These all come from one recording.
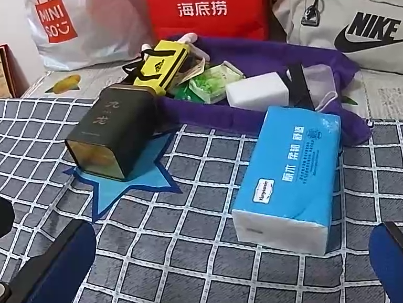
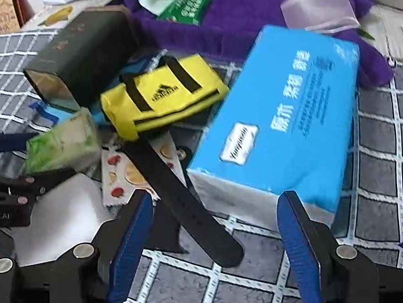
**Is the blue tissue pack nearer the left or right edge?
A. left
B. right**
B. right

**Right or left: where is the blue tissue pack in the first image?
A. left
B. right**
B. right

